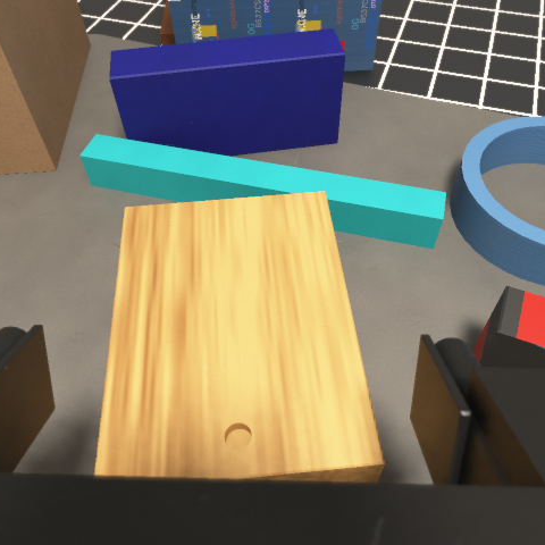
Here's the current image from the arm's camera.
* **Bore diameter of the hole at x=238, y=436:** 8 mm
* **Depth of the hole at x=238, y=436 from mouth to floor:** 5 mm
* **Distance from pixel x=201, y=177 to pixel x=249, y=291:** 92 mm
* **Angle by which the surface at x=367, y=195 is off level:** 0 deg
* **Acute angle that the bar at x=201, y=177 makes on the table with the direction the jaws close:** 14 deg
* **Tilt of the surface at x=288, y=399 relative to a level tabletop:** 0 deg
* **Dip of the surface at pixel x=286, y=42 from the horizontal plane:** 0 deg
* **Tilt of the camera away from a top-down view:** 38 deg
